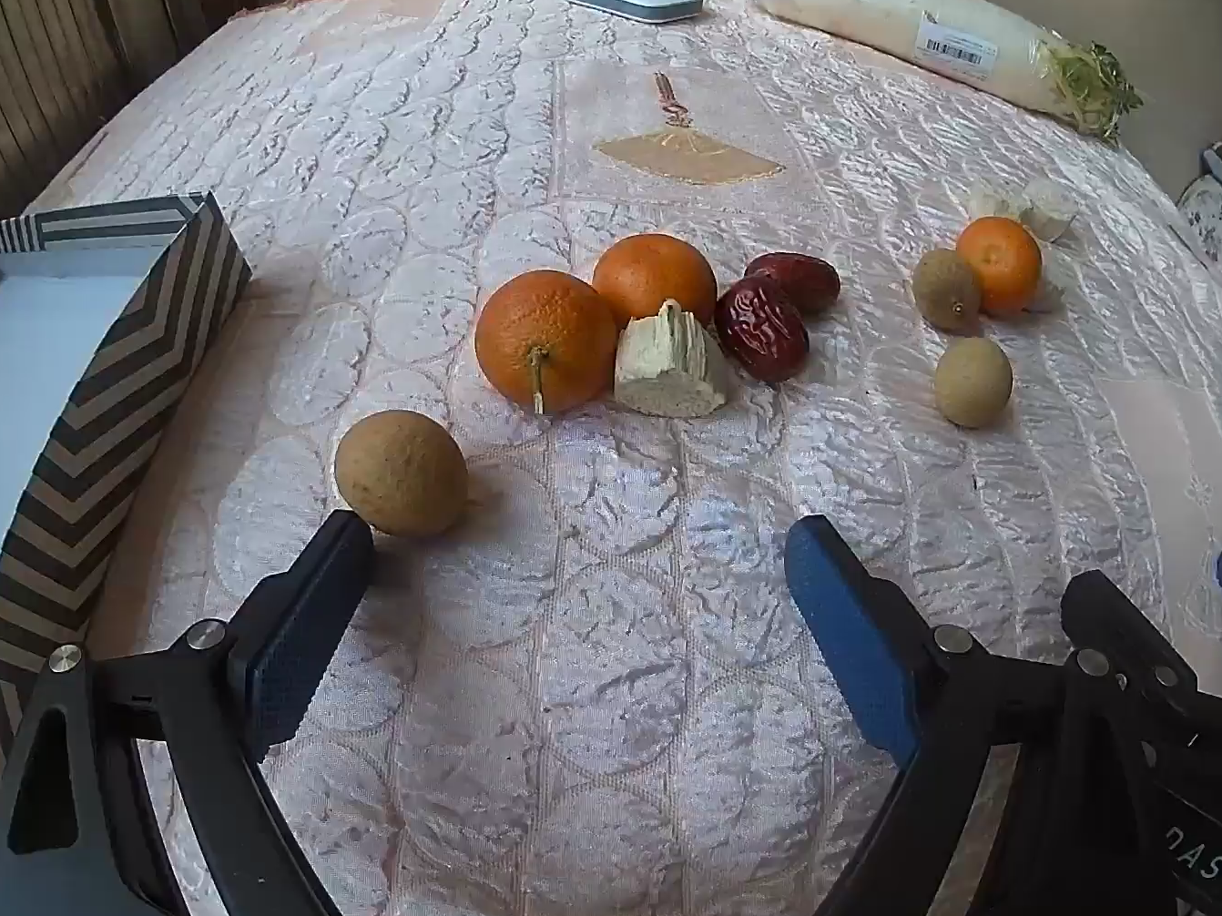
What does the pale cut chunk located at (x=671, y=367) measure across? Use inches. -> 1.0 inches or so.
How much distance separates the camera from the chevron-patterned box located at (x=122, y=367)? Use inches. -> I'd estimate 4.3 inches.
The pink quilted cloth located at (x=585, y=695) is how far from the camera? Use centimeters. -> It's 9.8 centimeters away.
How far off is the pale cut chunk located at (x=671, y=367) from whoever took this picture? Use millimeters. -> About 115 millimeters from the camera.
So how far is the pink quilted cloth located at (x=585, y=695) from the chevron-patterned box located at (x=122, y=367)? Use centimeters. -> Roughly 13.5 centimeters.
